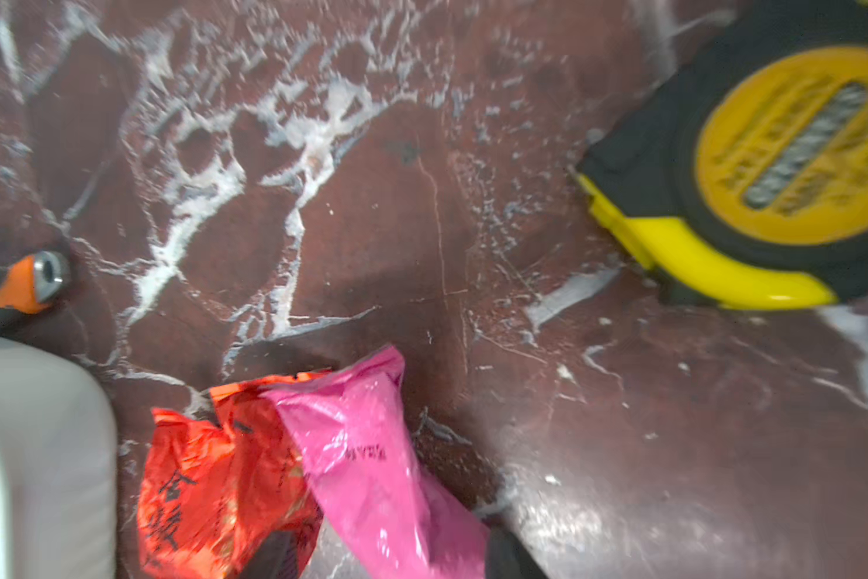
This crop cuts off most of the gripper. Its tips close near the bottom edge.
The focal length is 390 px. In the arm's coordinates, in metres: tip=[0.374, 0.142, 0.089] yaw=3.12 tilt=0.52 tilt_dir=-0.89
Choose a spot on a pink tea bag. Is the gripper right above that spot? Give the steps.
Pink tea bag: pixel (371, 483)
Spot straight below the gripper: (420, 497)
Offset right in the image: about -0.020 m
Offset up in the image: about -0.003 m
Image right, in the arm's axes = (cos(yaw), sin(yaw)) = (cos(3.12), sin(3.12)) = (-1.000, 0.022)
Image up, in the arm's axes = (-sin(yaw), cos(yaw)) = (-0.022, -1.000)
Move = offset right * image right + offset up * image up = -0.020 * (-1.000, 0.022) + (-0.003) * (-0.022, -1.000) = (0.020, 0.003) m
Goal = tip + move = (0.374, 0.142) + (0.020, 0.003) = (0.394, 0.145) m
Length of the move = sqrt(0.020^2 + 0.003^2) = 0.02022 m
Lined up (within 0.02 m)? 0.02022 >= 0.02, so no
